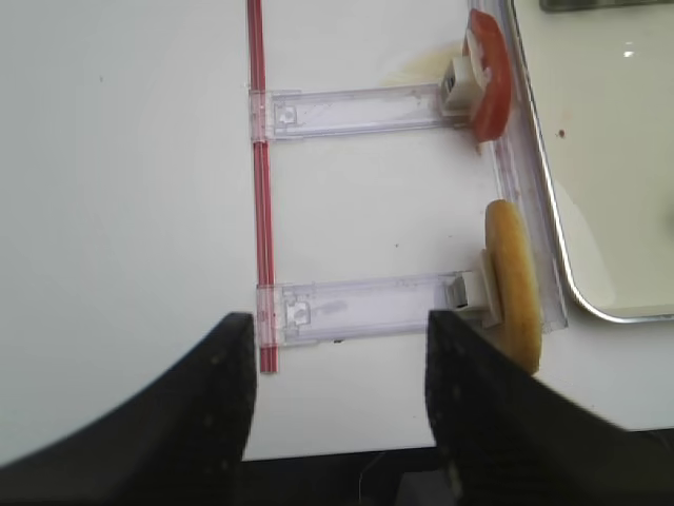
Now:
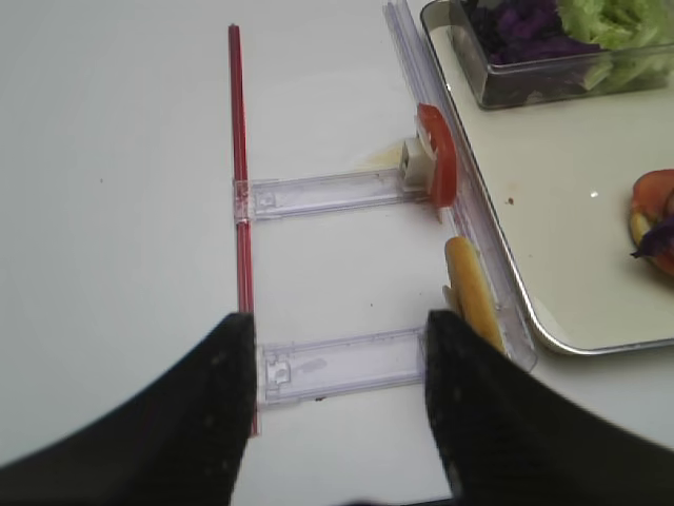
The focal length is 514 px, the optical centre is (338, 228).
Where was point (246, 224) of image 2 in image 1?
[264, 144]
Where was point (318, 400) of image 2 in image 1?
[337, 342]
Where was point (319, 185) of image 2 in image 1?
[347, 100]
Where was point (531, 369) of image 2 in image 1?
[558, 327]
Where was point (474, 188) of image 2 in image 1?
[524, 118]
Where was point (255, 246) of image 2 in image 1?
[274, 171]
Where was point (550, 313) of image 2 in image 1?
[586, 267]
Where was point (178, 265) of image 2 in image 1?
[191, 188]
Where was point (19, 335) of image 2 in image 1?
[29, 256]
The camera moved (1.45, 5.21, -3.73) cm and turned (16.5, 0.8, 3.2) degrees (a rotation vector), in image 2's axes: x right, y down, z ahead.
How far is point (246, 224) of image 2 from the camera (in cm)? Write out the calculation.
In image 1: (264, 144)
Lens distortion: small
Corrected for the turn = (264, 144) rotated by (-16.5, -0.8, -3.2) degrees = (257, 297)
Disparity in y = 297 - 224 = 73 px
Pixels from centre = 297 - 228 = 69 px
Depth = (focal length * move down - pixels from centre * move ahead) / disparity = (514 * 5.21 - 69 * (-3.73)) / 73 = (2677.94 - (-257.37)) / 73 = 2935.31 / 73 = 40.2 cm
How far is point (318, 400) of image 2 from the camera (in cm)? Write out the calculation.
In image 1: (337, 342)
Lens distortion: small
Corrected for the turn = (337, 342) rotated by (-16.5, -0.8, -3.2) degrees = (341, 513)
Disparity in y = 513 - 400 = 113 px
Pixels from centre = 513 - 228 = 285 px
Depth = (focal length * move down - pixels from centre * move ahead) / disparity = (514 * 5.21 - 285 * (-3.73)) / 113 = (2677.94 - (-1063.05)) / 113 = 3740.99 / 113 = 33.1 cm
